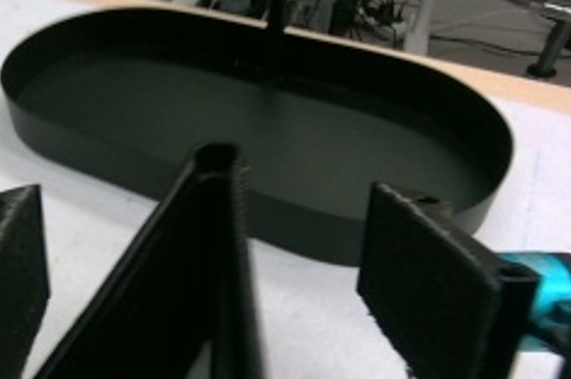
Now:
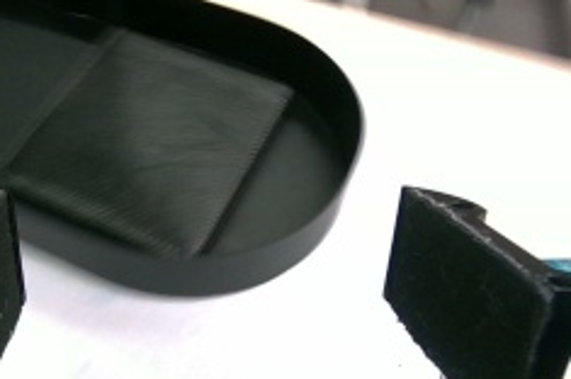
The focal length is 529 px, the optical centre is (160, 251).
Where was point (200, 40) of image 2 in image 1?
[344, 79]
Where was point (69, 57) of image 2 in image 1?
[231, 92]
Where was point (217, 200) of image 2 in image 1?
hidden
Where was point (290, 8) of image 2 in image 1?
hidden
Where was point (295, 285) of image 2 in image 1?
hidden
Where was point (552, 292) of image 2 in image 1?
on the gripper
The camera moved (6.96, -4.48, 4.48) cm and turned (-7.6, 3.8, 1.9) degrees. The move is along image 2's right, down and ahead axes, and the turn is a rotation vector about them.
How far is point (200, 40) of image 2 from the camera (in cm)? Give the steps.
Same point in image 1: (344, 79)
Lens distortion: small
Without the rotation = (344, 79) rotated by (7.6, -3.8, -1.9) degrees = (307, -4)
Disparity in x = 307 − 200 = 107 px
Pixels from centre = 307 − 160 = 147 px
Depth = (focal length × move right − pixels from centre × move ahead) / disparity = (529 × 6.96 − 147 × 4.48) / 107 = (3681.84 − 658.56) / 107 = 3023.28 / 107 = 28.3 cm
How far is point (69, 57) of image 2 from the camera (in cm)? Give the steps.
Same point in image 1: (231, 92)
Lens distortion: small
Without the rotation = (231, 92) rotated by (7.6, -3.8, -1.9) degrees = (191, 11)
Disparity in x = 191 − 69 = 122 px
Pixels from centre = 191 − 160 = 31 px
Depth = (focal length × move right − pixels from centre × move ahead) / disparity = (529 × 6.96 − 31 × 4.48) / 122 = (3681.84 − 138.88) / 122 = 3542.96 / 122 = 29.0 cm
